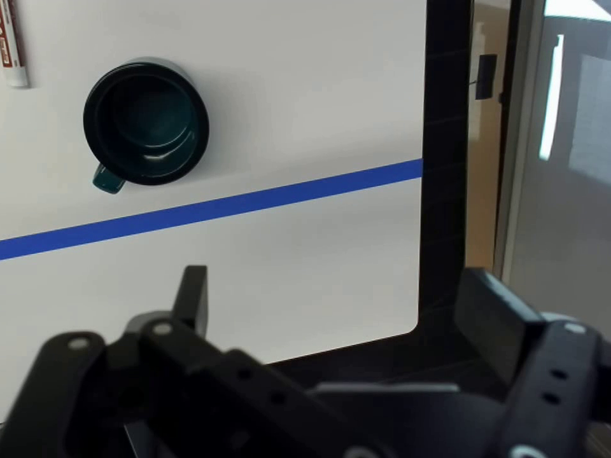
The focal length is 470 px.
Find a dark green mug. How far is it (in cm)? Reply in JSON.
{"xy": [146, 121], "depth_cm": 46.7}
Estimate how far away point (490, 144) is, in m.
1.39
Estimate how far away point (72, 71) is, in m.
0.44
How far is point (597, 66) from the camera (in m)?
1.06
